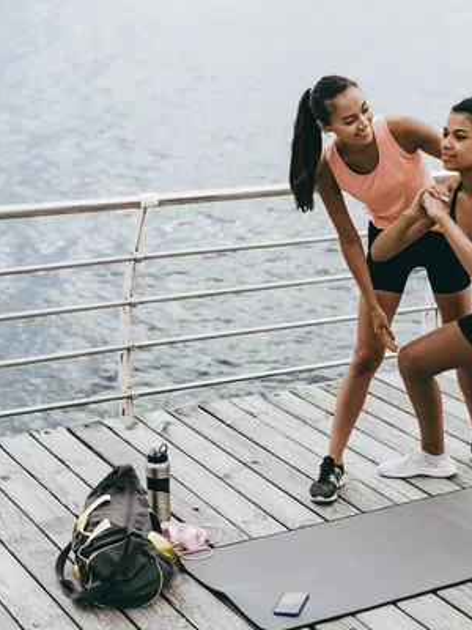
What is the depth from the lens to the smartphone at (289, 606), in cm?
374.8
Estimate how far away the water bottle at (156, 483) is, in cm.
427.3
